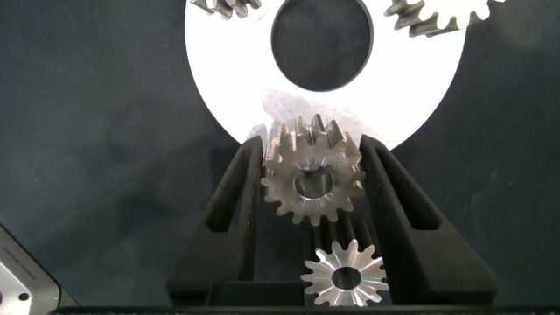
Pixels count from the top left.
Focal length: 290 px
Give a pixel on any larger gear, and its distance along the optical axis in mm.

(344,276), 157 mm

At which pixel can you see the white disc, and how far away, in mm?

(236,96), 152 mm

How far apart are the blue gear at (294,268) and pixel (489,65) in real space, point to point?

I don't see the blue gear anywhere in the frame.

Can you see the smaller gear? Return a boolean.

True

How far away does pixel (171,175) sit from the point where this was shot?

176 mm.

